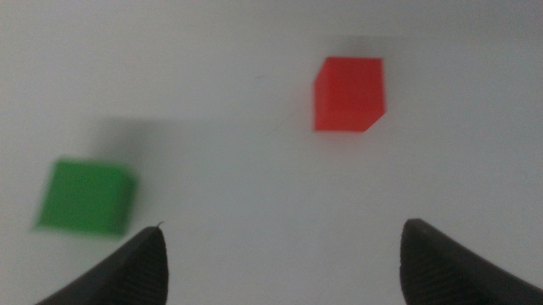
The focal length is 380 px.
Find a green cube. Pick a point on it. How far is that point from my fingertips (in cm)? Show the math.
Where the fingertips would meet: pixel (287, 246), depth ≈ 11.9 cm
Green cube: pixel (84, 196), depth ≈ 27.9 cm
Ahead = object depth − fingertip depth = 27.9 − 11.9 = 16.0 cm
Right of the fingertips ≈ -14.2 cm
Down from the fingertips ≈ 0.2 cm
Total distance = √(ahead² + right² + down²) = √(16.0² + (-14.2)² + 0.2²) = 21.4 cm
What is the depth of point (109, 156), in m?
0.34
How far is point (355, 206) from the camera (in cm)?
34.7
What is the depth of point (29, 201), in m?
0.32
